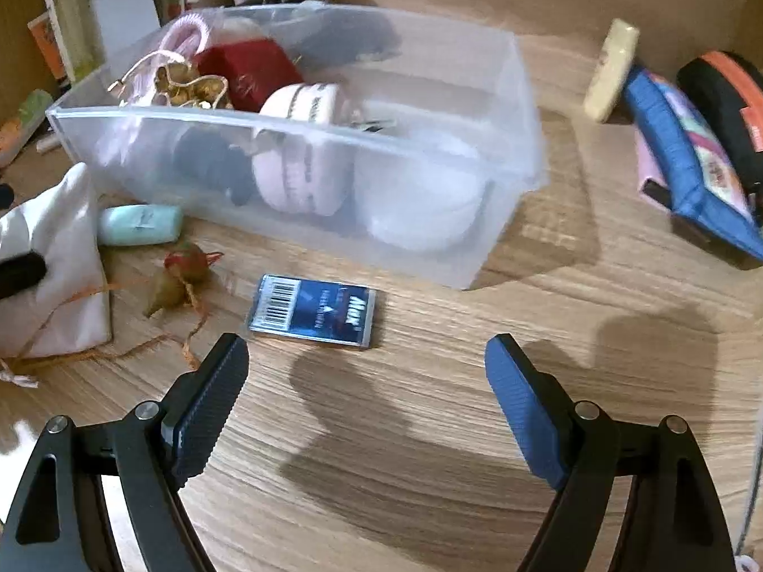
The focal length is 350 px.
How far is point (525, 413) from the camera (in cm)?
7.8
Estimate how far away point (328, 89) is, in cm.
13.8
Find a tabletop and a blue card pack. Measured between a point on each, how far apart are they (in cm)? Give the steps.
Tabletop: pixel (426, 438), depth ≈ 11.6 cm
Blue card pack: pixel (314, 311), depth ≈ 14.1 cm
Offset in the image plane ≈ 6.4 cm
Depth offset = 14.1 − 11.6 = 2.5 cm
Straight-line distance = √(offset in the image plane² + depth offset²) = √(6.4² + 2.5²) = 6.9 cm
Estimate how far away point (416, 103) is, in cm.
25.1
